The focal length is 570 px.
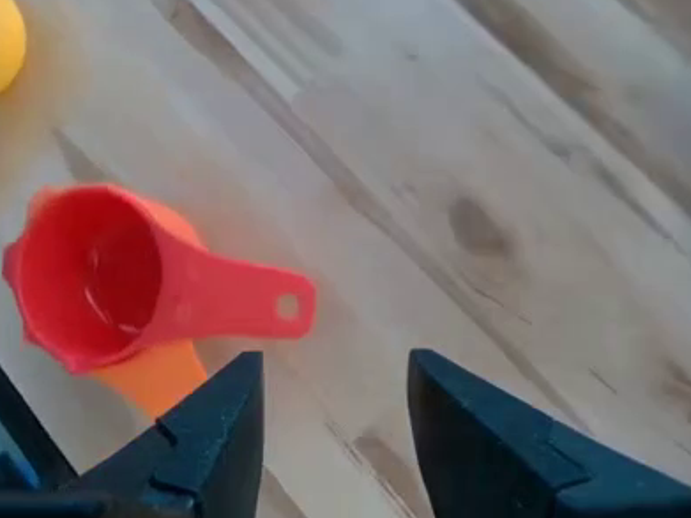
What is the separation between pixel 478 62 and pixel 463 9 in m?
0.026

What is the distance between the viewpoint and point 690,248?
254mm

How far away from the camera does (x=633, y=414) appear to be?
0.256 meters

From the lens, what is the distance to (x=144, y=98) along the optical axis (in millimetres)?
305

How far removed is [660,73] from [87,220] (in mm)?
260

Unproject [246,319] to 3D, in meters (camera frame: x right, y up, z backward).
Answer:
(-0.046, -0.028, -0.260)

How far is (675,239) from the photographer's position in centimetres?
25.5

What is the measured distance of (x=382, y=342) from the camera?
27.7 cm

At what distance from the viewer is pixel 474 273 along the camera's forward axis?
270 millimetres

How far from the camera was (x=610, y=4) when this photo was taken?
26.2 centimetres

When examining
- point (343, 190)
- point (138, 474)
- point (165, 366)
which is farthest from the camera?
point (343, 190)

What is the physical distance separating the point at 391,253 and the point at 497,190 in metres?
0.056

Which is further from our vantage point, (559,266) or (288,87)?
(288,87)

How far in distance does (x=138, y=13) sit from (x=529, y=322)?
25.8 cm

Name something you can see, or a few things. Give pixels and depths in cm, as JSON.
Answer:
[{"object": "red cup", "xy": [101, 274], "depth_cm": 28.1}]

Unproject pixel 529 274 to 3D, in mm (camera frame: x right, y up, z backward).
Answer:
(81, -7, -265)

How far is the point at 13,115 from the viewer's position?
0.321m

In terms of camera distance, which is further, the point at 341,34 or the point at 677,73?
the point at 341,34
